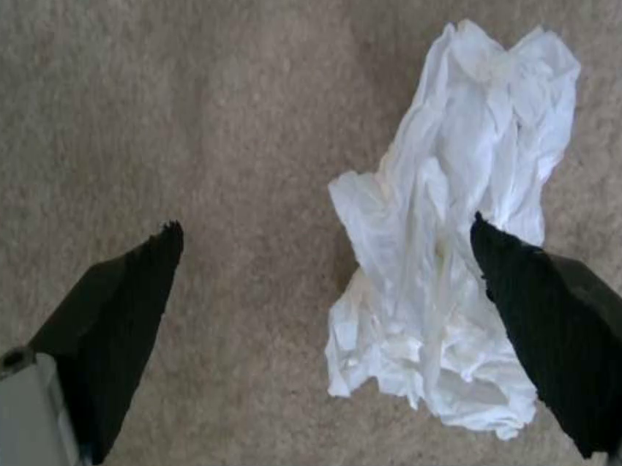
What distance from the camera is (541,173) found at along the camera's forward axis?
123 mm

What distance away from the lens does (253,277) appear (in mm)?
138

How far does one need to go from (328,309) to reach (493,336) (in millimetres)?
59

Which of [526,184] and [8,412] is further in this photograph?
[526,184]

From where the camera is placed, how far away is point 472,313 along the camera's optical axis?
126 millimetres

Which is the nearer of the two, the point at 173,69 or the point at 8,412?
the point at 8,412

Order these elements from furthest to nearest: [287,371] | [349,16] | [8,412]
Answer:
1. [287,371]
2. [349,16]
3. [8,412]

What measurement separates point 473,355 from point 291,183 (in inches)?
3.14

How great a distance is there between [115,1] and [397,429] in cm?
16.3

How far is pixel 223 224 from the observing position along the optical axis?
13.3 cm

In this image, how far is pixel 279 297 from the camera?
139mm

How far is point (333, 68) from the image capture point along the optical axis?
4.87 inches

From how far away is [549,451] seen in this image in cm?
15.7

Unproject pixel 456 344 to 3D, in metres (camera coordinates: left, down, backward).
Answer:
(-0.052, 0.030, -0.128)

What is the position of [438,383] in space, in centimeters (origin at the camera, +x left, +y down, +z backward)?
(-4.6, 4.1, -12.8)

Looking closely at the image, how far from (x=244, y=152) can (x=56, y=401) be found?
0.268 ft

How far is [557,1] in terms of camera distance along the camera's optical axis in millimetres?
122

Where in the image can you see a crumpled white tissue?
(454, 252)
